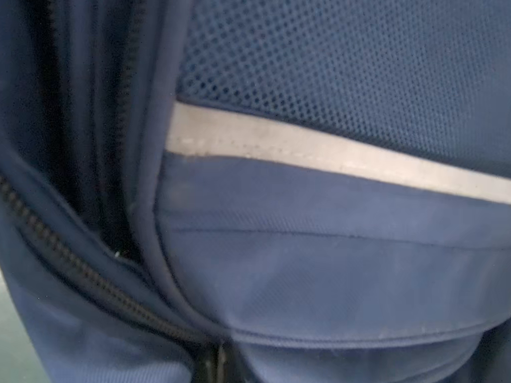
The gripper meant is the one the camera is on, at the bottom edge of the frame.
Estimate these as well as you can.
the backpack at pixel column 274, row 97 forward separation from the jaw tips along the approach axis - 0.01 metres.
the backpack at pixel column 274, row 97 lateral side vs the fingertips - Right.
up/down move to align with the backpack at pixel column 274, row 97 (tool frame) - Up 0.07 metres.
